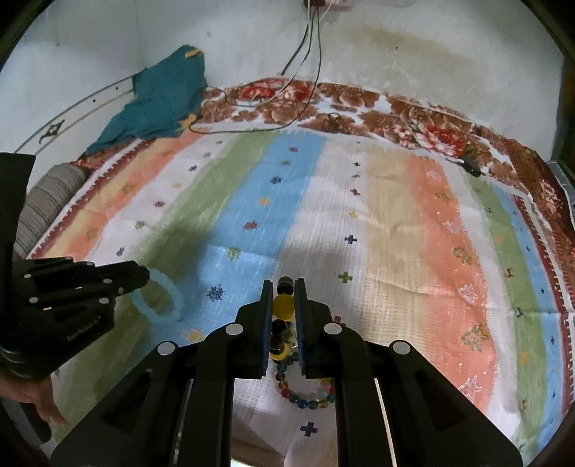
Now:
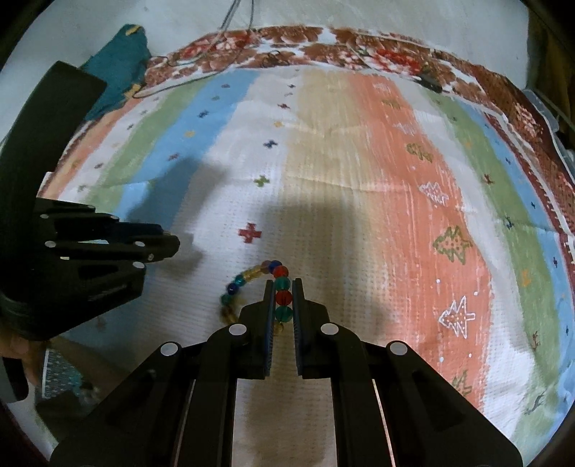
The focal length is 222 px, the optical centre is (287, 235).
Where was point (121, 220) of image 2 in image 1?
[198, 282]
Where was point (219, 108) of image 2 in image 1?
[292, 178]
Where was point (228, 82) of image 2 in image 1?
[295, 146]
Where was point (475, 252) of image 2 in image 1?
[489, 343]
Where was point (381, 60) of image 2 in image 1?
[430, 138]
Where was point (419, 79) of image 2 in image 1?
[462, 162]
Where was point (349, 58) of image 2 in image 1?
[403, 133]
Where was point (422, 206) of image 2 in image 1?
[459, 308]
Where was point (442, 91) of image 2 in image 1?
[480, 174]
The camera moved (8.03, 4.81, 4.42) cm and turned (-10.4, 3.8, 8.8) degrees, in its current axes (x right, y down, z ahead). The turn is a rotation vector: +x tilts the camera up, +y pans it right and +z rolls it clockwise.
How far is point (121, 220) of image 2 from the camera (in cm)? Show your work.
In image 1: (198, 282)
Lens distortion: too large to triangulate
Depth ≈ 21.3 cm
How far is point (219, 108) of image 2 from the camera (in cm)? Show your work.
In image 1: (292, 178)
Lens distortion: too large to triangulate
Depth ≈ 32.5 cm
